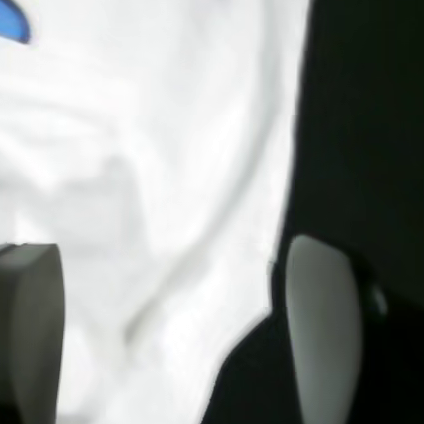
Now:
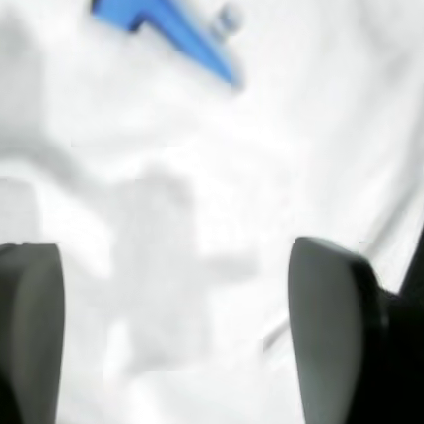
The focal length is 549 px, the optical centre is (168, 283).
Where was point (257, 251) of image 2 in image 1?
[89, 227]
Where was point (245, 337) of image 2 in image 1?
[97, 328]
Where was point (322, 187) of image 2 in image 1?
[156, 136]
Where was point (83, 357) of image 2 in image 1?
out of view
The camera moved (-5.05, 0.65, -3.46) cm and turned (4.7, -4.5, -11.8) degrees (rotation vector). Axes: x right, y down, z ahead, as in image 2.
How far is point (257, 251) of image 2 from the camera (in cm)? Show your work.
Same point in image 1: (89, 227)
Lens distortion: small
Without the rotation = (89, 227) rotated by (-4.7, 4.5, 11.8) degrees = (141, 262)
Parallax in x = 141 - 257 = -116 px
Pixels from centre = 141 - 168 = -27 px
Depth = (focal length * move right - pixels from centre * move ahead) / parallax = (549 * (-5.05) - (-27) * (-3.46)) / (-116) = (-2772.45 - 93.42) / (-116) = -2865.87 / (-116) = 24.7 cm
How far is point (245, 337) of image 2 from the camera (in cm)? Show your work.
Same point in image 1: (97, 328)
Lens distortion: small
Without the rotation = (97, 328) rotated by (-4.7, 4.5, 11.8) degrees = (127, 362)
Parallax in x = 127 - 245 = -118 px
Pixels from centre = 127 - 168 = -41 px
Depth = (focal length * move right - pixels from centre * move ahead) / parallax = (549 * (-5.05) - (-41) * (-3.46)) / (-118) = (-2772.45 - 141.86) / (-118) = -2914.31 / (-118) = 24.7 cm
